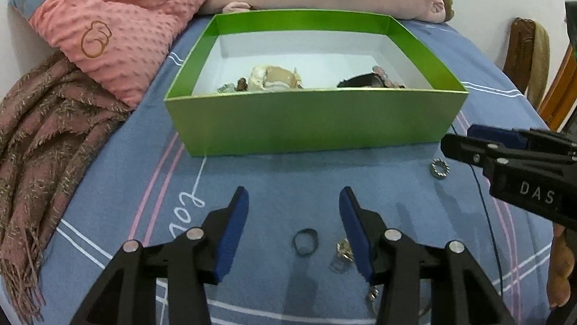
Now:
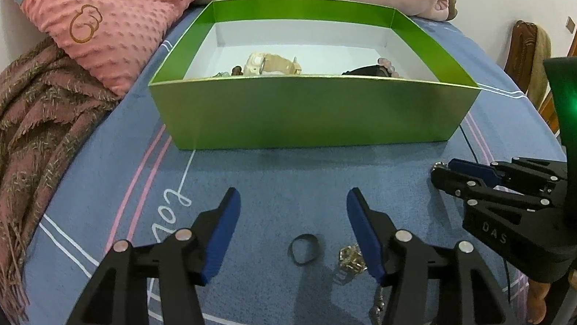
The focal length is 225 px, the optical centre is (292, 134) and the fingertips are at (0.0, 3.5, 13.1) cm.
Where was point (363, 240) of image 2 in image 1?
[353, 239]
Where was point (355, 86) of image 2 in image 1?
[350, 97]
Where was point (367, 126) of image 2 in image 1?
[362, 131]
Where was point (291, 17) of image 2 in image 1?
[291, 28]
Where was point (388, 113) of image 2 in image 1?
[381, 119]
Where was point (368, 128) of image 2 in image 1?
[364, 133]
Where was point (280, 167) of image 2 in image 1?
[283, 169]
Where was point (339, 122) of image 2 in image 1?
[336, 128]
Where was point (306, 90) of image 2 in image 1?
[306, 101]
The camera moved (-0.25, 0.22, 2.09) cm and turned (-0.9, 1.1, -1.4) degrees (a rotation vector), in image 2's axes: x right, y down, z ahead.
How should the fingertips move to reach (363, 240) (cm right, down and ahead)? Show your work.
In image 1: (353, 239)
Lens distortion: too large to triangulate
Estimated depth ≈ 8.7 cm
Right of the camera ≈ 3.1 cm
Down from the camera ≈ 4.6 cm
Offset = (right, down, depth) − fingertips = (3.1, 4.6, 8.7) − (0.0, 3.5, 13.1) = (3.1, 1.1, -4.4) cm
Is that point where the fingertips would close? maybe
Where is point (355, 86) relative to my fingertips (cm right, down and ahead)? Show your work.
In image 1: (350, 97)
Lens distortion: small
Without the rotation = (350, 97) rotated by (0.9, -1.1, 1.4) degrees = (346, 95)
Shift in x = 346 − 355 = -9 px, too small to triangulate
Estimated depth ≈ 14.4 cm
Right of the camera ≈ 4.2 cm
Down from the camera ≈ -3.2 cm
Offset = (right, down, depth) − fingertips = (4.2, -3.2, 14.4) − (0.0, 3.5, 13.1) = (4.2, -6.7, 1.3) cm
Is that point where the fingertips would close? no
